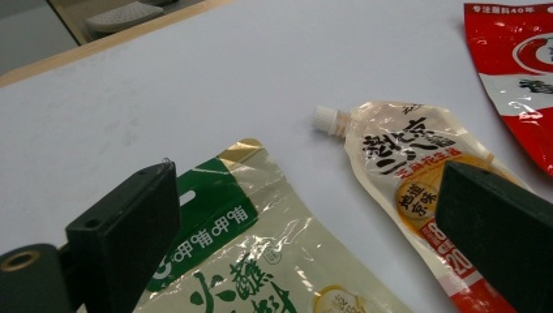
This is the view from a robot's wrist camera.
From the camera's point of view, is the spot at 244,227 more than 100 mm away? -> yes
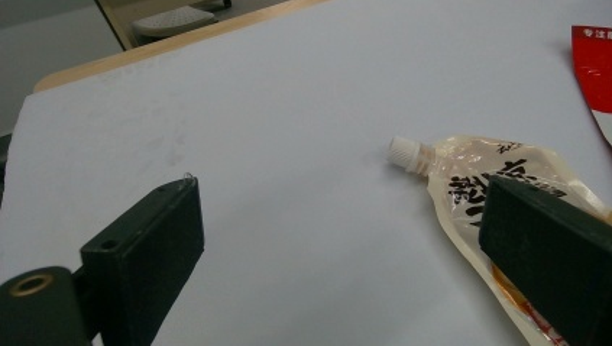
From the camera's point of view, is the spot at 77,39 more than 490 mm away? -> yes
